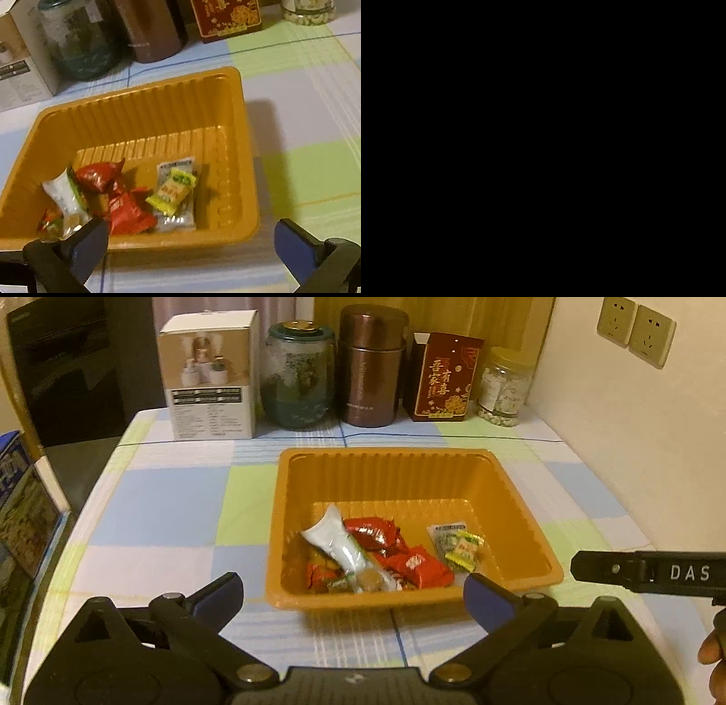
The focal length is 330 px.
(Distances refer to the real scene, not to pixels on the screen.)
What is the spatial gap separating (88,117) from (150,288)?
231 mm

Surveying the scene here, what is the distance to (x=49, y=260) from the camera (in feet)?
0.268

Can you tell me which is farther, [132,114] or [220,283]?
[132,114]

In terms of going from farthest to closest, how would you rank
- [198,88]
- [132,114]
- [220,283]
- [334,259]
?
[132,114] > [198,88] > [220,283] > [334,259]

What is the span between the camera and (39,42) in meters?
0.523

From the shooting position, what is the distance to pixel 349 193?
29.4 centimetres

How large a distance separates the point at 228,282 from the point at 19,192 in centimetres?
24.7

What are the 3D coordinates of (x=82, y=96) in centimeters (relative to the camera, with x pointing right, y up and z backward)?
(-16.6, 8.5, -54.6)

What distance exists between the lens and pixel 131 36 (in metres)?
0.525

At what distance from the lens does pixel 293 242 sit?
109mm

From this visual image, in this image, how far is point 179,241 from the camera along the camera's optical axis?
24.0 centimetres

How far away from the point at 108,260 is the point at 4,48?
0.391 meters

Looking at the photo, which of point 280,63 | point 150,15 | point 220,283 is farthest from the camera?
point 150,15

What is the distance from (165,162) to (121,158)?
0.256 ft

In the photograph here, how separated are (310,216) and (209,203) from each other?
0.100 m

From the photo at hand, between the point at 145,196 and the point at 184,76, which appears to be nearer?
the point at 145,196

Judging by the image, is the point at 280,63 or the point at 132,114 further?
the point at 280,63

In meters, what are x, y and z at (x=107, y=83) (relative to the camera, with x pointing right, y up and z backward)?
(-0.123, 0.108, -0.551)

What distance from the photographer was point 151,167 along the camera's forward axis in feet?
1.277

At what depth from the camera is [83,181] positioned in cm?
36.6

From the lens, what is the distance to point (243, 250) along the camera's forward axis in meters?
0.289

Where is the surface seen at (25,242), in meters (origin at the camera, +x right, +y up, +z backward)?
(-0.145, -0.089, -0.280)

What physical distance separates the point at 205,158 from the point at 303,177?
112 millimetres
